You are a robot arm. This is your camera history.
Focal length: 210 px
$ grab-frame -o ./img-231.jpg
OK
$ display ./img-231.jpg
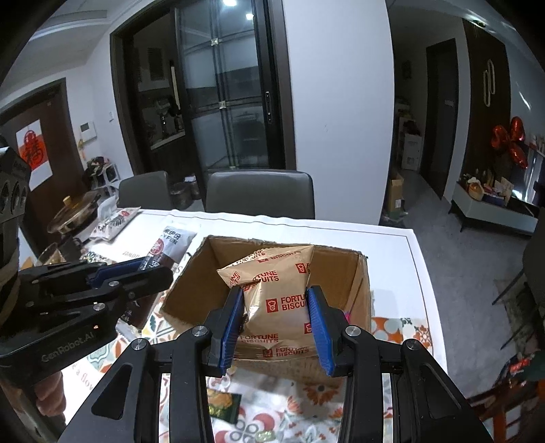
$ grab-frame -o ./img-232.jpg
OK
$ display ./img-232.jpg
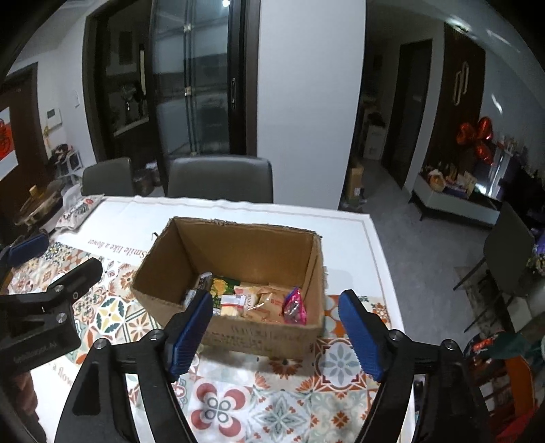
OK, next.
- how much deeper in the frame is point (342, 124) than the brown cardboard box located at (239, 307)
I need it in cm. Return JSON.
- {"value_cm": 76.1}
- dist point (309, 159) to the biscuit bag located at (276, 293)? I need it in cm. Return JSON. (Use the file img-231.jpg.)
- {"value_cm": 124.6}
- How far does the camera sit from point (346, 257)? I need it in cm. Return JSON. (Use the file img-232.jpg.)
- {"value_cm": 47.0}
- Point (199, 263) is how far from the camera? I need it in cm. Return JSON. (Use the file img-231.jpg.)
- {"value_cm": 29.3}
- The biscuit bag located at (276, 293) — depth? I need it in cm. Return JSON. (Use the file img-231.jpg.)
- {"value_cm": 11.5}
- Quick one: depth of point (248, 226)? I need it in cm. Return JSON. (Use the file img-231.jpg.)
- {"value_cm": 59.9}
